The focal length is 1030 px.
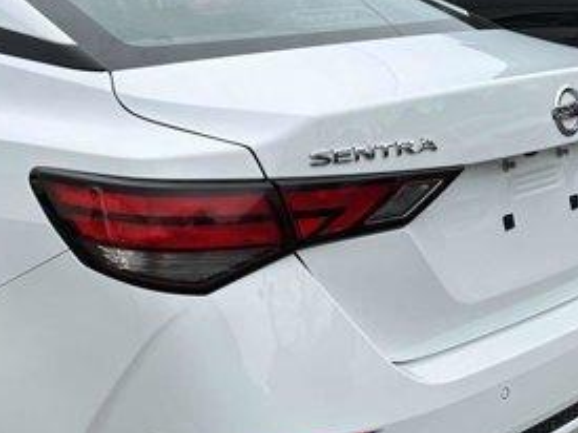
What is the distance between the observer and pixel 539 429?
2166 millimetres

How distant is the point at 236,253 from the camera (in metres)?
1.75

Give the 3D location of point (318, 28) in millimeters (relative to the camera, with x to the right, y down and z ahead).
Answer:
(65, -437, 2442)

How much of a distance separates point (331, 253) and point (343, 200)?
94mm

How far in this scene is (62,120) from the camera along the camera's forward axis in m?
1.93

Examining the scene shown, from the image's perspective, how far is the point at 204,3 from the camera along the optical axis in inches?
99.9

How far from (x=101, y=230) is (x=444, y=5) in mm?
1590

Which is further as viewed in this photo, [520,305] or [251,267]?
[520,305]

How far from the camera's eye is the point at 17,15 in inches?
86.1

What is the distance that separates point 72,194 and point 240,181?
31cm

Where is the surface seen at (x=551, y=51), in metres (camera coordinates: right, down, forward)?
(0.62, -0.39, 2.58)

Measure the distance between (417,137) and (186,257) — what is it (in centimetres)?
49

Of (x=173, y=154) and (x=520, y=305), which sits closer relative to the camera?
(x=173, y=154)

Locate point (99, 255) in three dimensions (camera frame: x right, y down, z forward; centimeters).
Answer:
(-33, 7, 177)

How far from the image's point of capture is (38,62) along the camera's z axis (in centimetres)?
208

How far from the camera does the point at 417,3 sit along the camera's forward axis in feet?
9.61

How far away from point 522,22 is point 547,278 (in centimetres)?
317

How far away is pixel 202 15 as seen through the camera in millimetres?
2445

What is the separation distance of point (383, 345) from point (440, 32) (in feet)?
3.23

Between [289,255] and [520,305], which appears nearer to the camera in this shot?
[289,255]

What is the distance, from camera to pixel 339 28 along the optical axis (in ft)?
8.08
